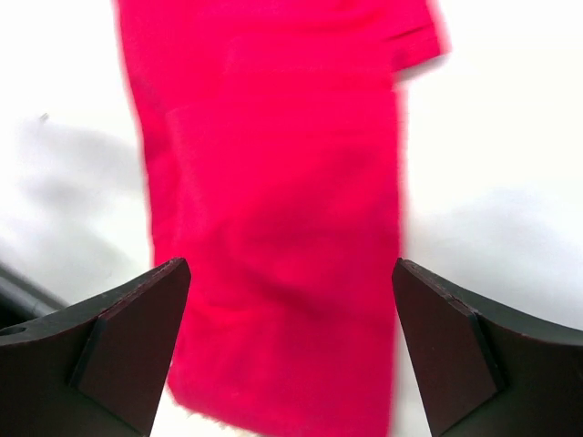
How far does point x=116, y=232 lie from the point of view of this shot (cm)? 28.1 centimetres.
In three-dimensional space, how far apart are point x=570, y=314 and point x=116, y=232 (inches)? 12.0 inches.
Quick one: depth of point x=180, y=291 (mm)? 139 millimetres.
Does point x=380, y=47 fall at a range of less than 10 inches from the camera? Yes.
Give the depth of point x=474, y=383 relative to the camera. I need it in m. 0.081 metres.
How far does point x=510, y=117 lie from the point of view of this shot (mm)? 199 millimetres.
